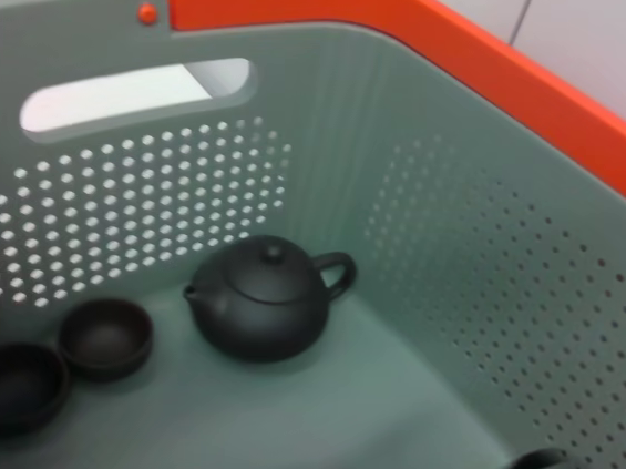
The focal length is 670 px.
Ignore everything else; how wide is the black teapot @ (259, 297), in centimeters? 7.6 centimeters.
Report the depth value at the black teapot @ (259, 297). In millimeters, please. 364 millimeters.
